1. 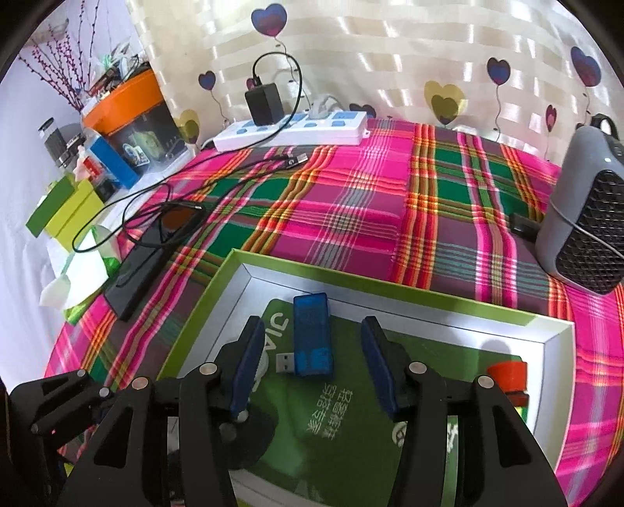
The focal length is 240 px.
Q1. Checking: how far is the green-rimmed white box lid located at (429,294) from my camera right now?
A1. 4.5 inches

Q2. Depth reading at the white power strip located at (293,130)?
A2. 11.9 inches

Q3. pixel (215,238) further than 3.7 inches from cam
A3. yes

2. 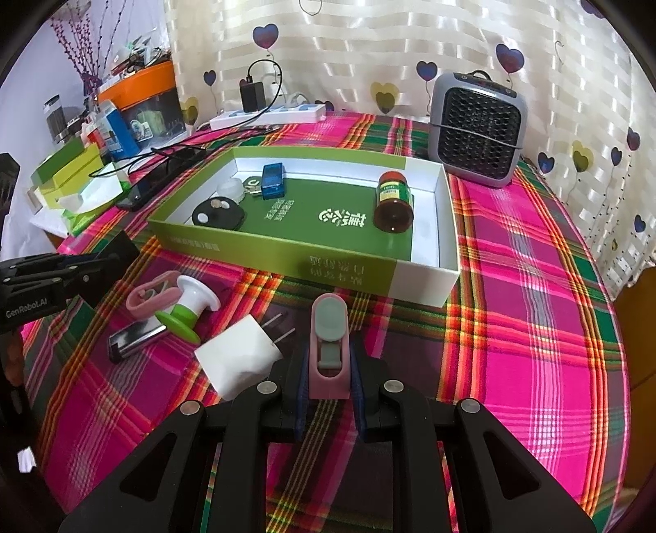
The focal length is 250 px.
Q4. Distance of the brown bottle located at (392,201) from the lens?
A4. 6.9 inches

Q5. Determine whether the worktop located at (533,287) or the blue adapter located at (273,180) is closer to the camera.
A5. the worktop

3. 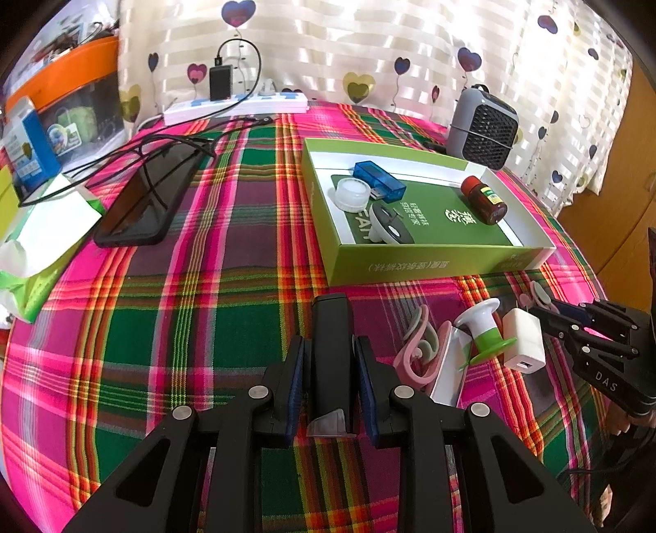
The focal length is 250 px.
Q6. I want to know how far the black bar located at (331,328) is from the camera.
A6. 4.4 inches

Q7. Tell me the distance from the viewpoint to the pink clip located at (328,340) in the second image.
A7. 4.3 inches

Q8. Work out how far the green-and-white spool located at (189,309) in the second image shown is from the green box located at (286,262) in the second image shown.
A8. 2.7 inches

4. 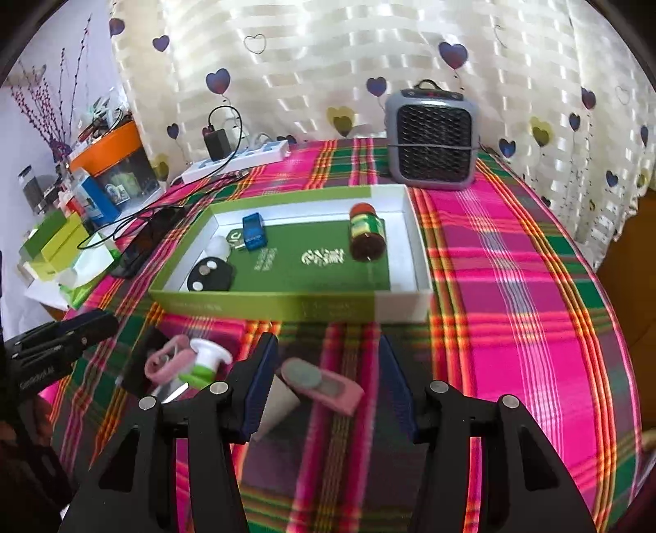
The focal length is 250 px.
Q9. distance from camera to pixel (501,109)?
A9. 13.3 inches

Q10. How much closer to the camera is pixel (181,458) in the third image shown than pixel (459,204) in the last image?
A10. 8.9 inches

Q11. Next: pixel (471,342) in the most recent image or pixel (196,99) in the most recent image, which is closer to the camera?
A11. pixel (471,342) in the most recent image

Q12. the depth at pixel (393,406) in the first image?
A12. 2.5 inches

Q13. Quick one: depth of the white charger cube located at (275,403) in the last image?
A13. 5.2 inches

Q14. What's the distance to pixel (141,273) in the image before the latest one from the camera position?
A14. 5.5 inches

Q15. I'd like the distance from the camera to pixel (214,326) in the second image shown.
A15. 5.9 inches

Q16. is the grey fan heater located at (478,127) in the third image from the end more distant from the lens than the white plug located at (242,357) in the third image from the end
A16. yes

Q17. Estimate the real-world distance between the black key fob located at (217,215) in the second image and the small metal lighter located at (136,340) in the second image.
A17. 4.7 inches

